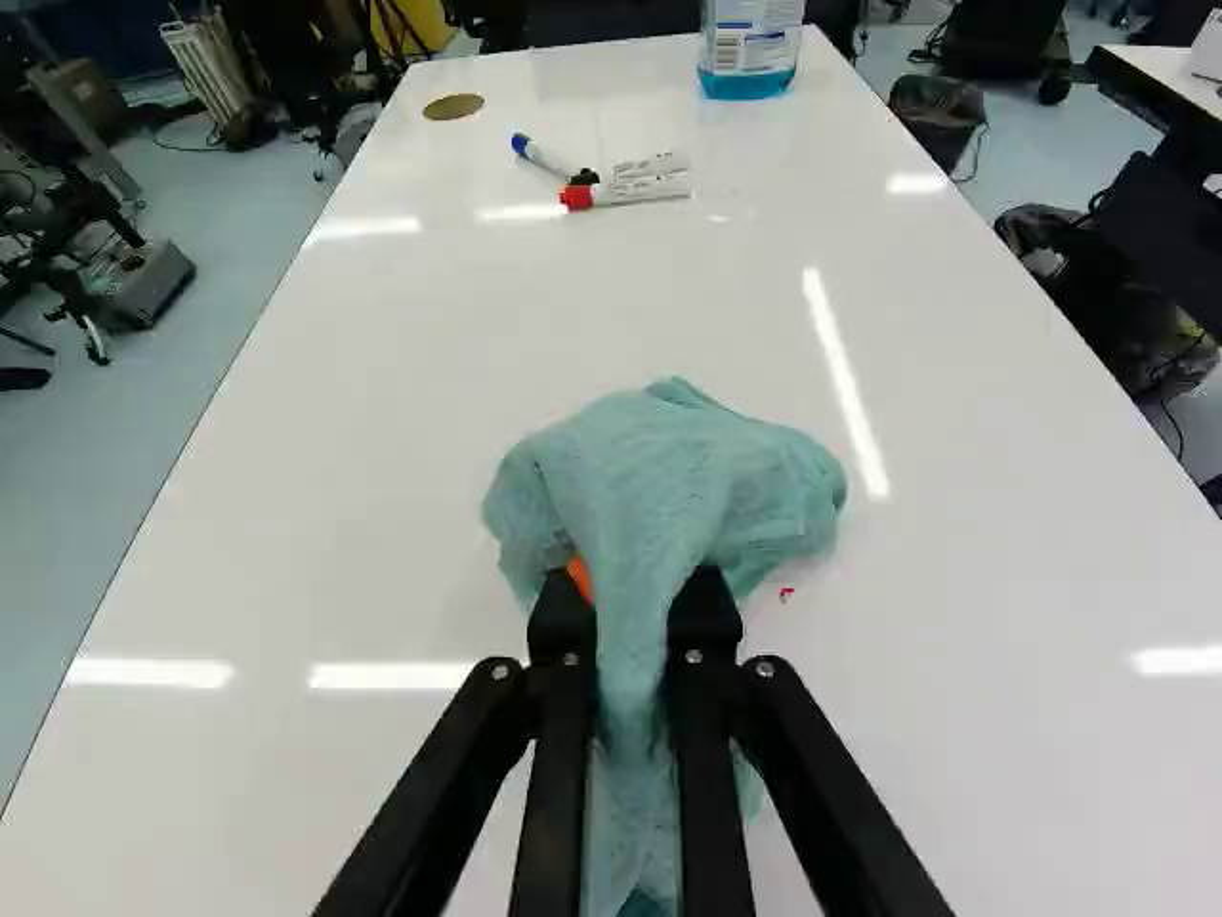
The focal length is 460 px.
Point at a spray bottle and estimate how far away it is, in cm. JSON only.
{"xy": [751, 48], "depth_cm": 48.6}
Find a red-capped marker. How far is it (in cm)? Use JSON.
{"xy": [629, 191], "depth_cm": 41.2}
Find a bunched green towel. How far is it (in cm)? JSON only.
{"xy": [659, 486], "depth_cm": 15.9}
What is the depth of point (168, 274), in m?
1.67
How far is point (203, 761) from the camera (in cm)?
19.3
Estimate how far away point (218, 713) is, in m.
0.20
